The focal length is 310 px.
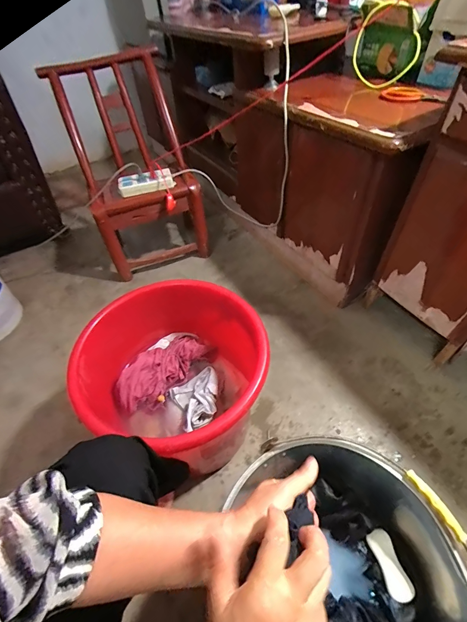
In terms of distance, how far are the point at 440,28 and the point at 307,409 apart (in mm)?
986

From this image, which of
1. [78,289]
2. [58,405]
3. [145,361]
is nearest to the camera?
[145,361]

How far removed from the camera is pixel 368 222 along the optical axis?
2.585 feet

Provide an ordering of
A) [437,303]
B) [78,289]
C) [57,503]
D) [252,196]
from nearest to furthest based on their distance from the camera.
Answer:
[57,503], [437,303], [78,289], [252,196]

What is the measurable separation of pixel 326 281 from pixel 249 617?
916 millimetres

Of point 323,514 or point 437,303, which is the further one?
point 437,303

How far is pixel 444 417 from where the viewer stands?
2.600 feet

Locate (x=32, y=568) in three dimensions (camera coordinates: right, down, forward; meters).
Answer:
(-0.164, 0.210, 0.251)

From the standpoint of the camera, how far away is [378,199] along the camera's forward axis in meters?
0.74

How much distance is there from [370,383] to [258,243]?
0.72 metres

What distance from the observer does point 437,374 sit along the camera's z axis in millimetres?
863

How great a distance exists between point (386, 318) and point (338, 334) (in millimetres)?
174

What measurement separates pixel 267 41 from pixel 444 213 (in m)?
0.63

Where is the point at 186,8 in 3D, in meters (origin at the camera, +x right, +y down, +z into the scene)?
(-0.228, -1.454, 1.473)

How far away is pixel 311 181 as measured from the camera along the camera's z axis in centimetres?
97.4

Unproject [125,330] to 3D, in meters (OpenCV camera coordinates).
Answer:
(-0.243, 0.044, 0.691)

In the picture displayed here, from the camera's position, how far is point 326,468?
0.55 m

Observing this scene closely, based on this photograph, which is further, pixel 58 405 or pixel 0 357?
pixel 0 357

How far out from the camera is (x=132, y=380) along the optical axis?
2.166ft

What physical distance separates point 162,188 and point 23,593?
3.454 feet

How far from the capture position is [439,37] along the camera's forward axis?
0.74 m

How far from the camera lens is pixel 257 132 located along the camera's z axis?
110.9 centimetres

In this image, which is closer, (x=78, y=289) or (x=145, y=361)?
(x=145, y=361)
